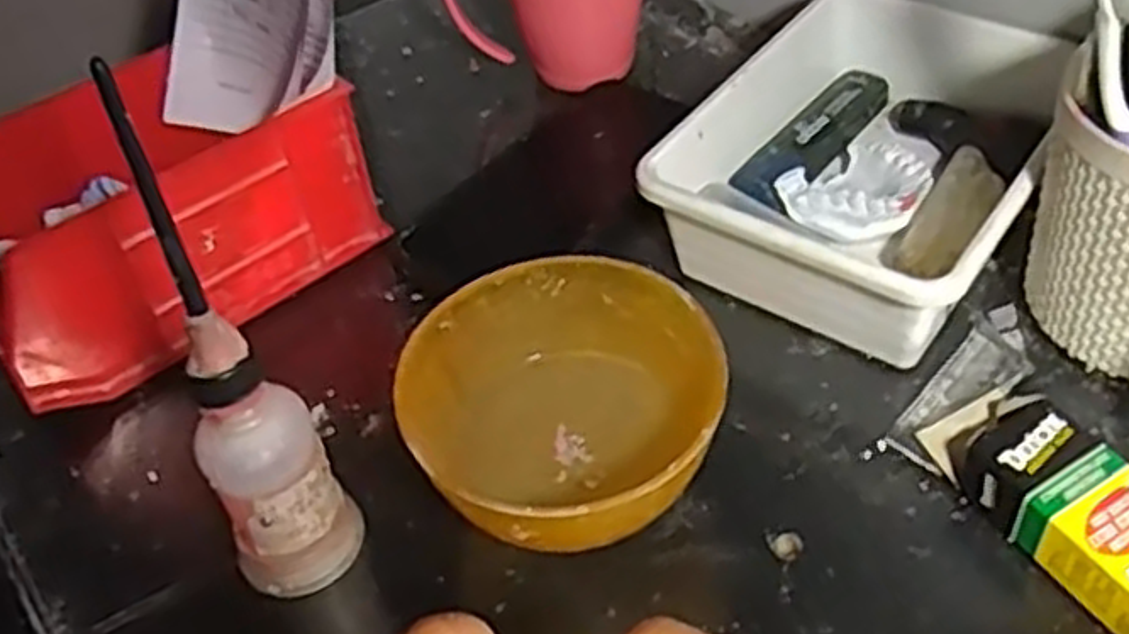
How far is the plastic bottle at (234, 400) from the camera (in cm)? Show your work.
Edges: (90, 61), (345, 575)
Physical size ≈ 17.9 cm
Size in pixels = √((345 − 90)² + (575 − 61)²) = 574 px
Focal length ≈ 1100 px
Distance from the camera = focal length × physical size / size in pixels = 1100 × 17.9 / 574 = 34.3 cm
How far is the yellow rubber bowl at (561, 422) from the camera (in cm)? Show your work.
Edges: (392, 403), (726, 403)
Physical size ≈ 11.9 cm
Size in pixels = 726 − 392 = 334 px
Distance from the camera = focal length × physical size / size in pixels = 1100 × 11.9 / 334 = 39.2 cm
